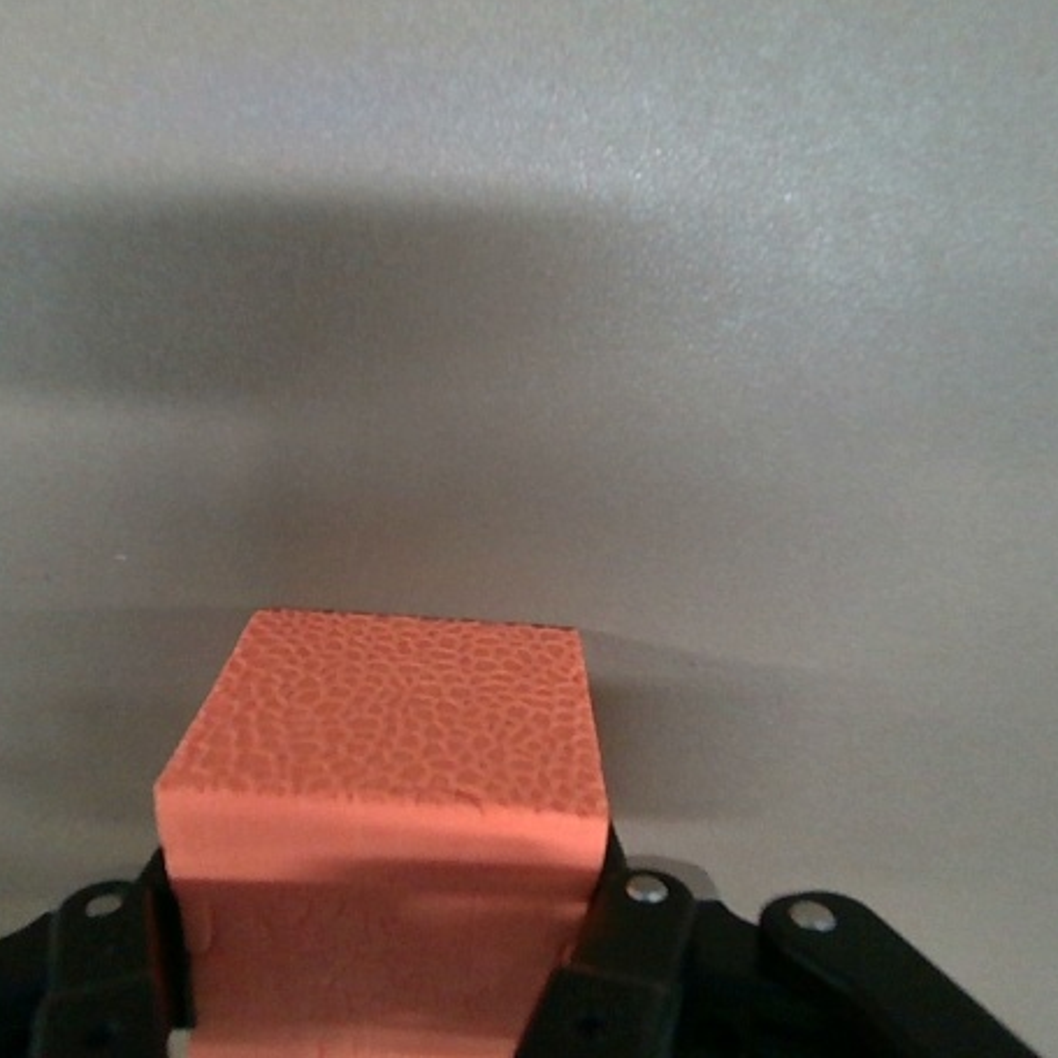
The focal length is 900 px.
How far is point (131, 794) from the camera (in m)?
0.172
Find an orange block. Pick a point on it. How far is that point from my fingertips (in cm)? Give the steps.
Where the fingertips would meet: at (403, 831), depth ≈ 16.4 cm
Orange block: at (381, 796), depth ≈ 11.7 cm
Ahead = object depth − fingertip depth = 11.7 − 16.4 = -4.7 cm
Right of the fingertips ≈ 0.0 cm
Down from the fingertips ≈ -2.2 cm
Total distance = √(ahead² + right² + down²) = √((-4.7)² + 0.0² + (-2.2)²) = 5.2 cm
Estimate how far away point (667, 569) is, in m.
0.156
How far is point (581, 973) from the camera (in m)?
0.096
